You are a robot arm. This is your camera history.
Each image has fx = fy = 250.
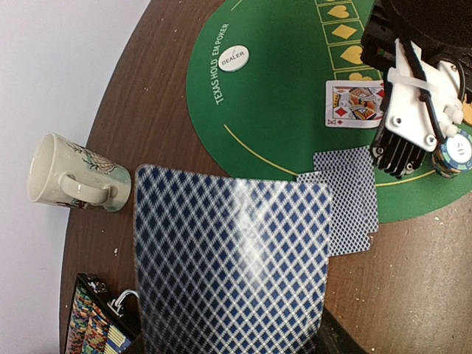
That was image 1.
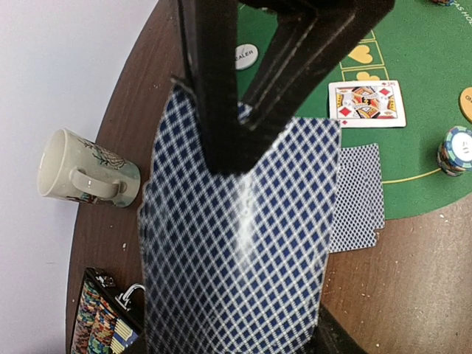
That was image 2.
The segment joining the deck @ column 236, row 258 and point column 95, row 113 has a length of 51.7 cm.
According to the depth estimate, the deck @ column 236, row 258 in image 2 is 6.8 cm from the camera.
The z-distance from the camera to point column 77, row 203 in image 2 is 42.8 cm.
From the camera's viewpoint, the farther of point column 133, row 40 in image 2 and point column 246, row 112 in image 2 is point column 133, row 40 in image 2.
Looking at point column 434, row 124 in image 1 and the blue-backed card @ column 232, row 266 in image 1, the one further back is point column 434, row 124 in image 1.
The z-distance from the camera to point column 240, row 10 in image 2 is 36.2 cm.
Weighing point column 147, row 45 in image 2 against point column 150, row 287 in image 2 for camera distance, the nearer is point column 150, row 287 in image 2.
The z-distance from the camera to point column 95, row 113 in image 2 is 44.6 cm.
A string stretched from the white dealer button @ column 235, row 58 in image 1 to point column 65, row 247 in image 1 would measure 46.2 cm.
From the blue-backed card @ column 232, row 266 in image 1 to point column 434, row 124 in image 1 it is 13.7 cm.
